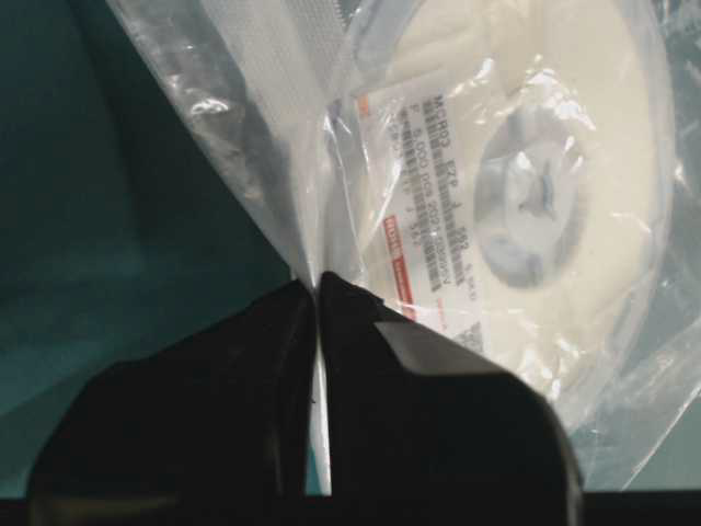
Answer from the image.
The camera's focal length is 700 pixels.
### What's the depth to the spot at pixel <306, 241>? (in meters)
approximately 0.166 m

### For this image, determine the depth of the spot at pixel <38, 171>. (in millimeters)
approximately 122 mm

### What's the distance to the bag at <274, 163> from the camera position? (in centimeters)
approximately 16.5 cm

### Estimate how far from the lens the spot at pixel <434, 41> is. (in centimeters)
approximately 18.3 cm

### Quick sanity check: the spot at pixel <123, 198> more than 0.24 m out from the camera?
no

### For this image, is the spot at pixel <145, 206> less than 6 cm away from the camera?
no

